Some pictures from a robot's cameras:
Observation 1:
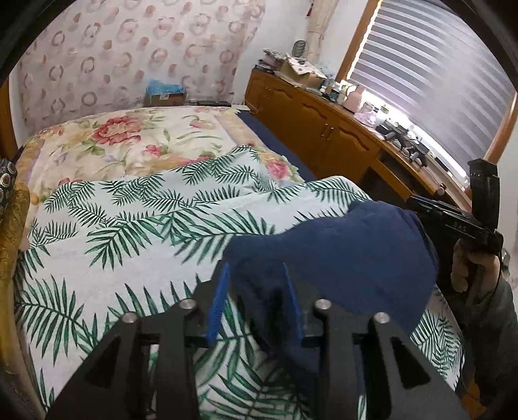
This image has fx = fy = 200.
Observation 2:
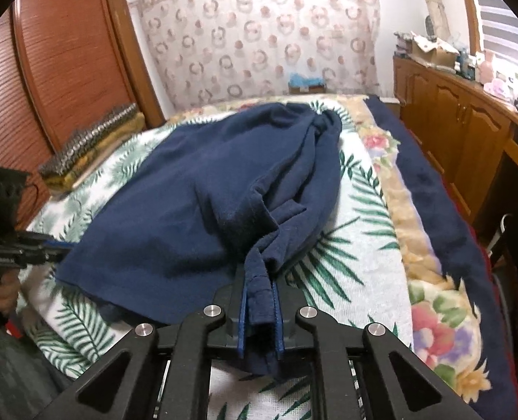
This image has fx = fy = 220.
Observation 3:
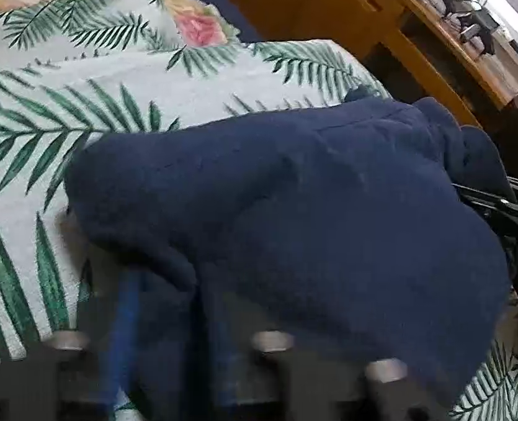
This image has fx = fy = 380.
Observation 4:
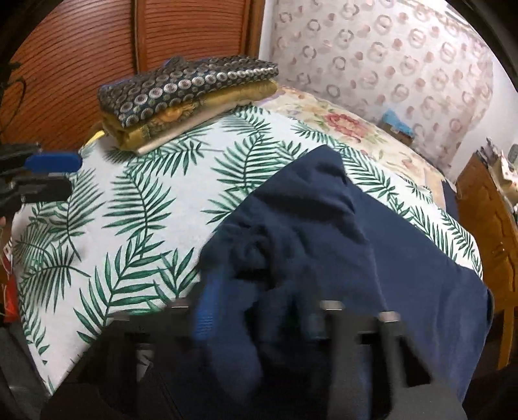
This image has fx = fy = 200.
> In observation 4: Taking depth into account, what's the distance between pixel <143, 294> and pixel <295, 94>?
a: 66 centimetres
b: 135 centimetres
b
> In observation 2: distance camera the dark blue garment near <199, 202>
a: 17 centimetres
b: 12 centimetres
a
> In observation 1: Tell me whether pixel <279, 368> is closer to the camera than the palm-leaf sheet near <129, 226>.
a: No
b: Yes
b
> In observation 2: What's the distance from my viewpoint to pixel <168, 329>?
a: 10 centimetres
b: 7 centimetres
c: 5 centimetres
b
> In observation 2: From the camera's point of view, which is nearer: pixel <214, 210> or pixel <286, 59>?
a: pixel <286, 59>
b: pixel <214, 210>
b
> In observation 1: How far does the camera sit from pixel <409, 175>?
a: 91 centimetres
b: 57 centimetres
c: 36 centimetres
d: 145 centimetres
a
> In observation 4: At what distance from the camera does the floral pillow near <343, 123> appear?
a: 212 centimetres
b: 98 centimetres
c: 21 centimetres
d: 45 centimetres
b
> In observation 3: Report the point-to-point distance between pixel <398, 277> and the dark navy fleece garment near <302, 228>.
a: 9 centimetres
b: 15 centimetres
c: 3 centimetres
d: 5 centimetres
d
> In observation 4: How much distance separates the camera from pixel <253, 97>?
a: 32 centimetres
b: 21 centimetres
a
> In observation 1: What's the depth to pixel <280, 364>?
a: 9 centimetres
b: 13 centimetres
b
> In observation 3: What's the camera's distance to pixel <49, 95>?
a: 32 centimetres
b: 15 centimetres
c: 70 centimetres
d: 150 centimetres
b
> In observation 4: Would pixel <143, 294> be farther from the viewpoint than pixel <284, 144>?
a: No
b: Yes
a
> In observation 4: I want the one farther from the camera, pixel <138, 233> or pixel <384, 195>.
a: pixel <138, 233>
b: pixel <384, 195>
b
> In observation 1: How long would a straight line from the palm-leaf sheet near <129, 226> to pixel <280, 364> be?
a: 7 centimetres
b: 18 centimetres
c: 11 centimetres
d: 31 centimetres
b
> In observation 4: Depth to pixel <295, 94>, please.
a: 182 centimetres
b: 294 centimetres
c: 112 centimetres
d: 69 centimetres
c
